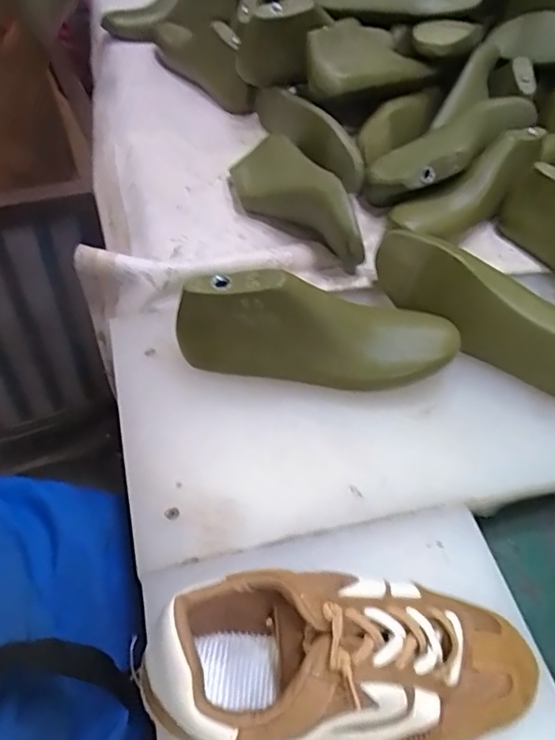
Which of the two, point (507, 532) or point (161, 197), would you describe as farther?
point (161, 197)

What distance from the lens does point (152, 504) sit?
0.402 meters

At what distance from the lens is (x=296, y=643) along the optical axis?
1.031 feet

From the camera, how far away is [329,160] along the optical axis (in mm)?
619

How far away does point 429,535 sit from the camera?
1.312 ft

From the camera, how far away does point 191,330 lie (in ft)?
1.492

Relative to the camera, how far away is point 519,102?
0.648 metres

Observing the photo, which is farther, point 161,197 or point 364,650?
point 161,197

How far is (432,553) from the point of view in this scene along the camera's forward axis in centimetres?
39.2

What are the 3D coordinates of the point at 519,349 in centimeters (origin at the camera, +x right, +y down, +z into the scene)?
(21.6, -1.9, 48.7)

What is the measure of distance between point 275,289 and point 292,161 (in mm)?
249

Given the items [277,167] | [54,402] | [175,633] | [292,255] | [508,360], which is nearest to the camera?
[175,633]

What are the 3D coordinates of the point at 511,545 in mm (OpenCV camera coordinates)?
(189, 142, 443)

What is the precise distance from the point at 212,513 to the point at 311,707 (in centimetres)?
15.2

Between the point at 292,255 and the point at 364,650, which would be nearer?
the point at 364,650

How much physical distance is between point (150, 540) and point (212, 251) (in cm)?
30.5

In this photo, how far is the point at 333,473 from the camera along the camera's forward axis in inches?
16.53

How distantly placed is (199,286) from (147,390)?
103 millimetres

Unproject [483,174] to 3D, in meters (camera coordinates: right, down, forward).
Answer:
(0.214, -0.204, 0.569)

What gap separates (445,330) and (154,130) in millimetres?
483

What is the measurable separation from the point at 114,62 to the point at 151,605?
2.508ft

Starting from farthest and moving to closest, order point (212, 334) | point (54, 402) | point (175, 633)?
1. point (54, 402)
2. point (212, 334)
3. point (175, 633)

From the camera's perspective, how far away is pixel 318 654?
0.915 ft
